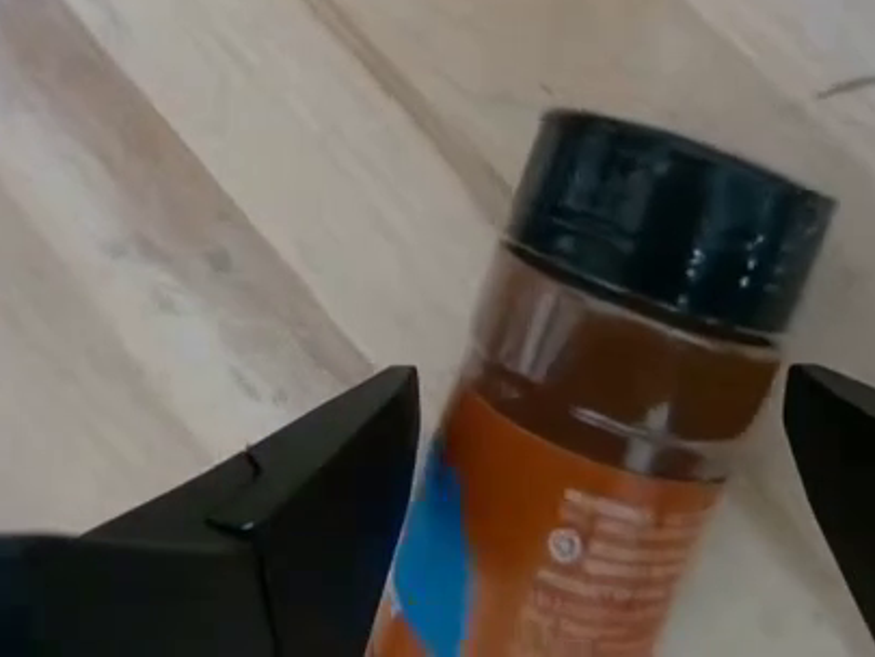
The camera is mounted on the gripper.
From the camera's perspective on the wrist, up or down to point at the black lid?
For pointing at the black lid, the required shift in the wrist image is up.

Depth estimate for the black lid, please. (Unit: mm)
The range from the camera to the black lid is 83 mm.

